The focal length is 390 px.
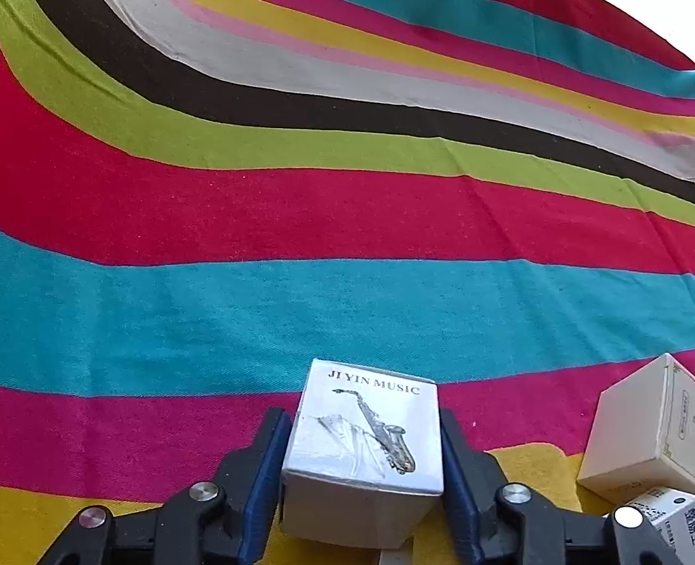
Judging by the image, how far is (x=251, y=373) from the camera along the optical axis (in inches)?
5.79

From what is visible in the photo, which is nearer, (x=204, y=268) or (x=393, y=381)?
(x=393, y=381)

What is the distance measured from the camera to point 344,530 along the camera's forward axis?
3.65 inches

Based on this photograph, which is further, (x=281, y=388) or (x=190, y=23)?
(x=190, y=23)

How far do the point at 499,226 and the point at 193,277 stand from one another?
0.548 feet

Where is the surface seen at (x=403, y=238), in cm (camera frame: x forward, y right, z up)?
(19.8, 2.9, 2.3)

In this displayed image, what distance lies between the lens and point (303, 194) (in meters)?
0.205

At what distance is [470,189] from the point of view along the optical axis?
0.751ft

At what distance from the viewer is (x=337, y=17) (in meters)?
0.324

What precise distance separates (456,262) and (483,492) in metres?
0.137

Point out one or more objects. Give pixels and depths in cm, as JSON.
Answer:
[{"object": "striped cloth", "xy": [300, 231], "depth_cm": 19.1}, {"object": "white box", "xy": [364, 435], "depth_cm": 9.2}]

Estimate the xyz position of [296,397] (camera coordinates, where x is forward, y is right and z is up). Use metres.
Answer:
(0.144, -0.020, -0.044)

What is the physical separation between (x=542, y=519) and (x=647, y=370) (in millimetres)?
116

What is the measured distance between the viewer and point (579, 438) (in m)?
0.148

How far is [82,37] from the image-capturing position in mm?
147

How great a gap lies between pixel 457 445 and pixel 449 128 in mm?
241

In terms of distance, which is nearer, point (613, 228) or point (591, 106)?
point (613, 228)

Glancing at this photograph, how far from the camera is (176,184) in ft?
0.636
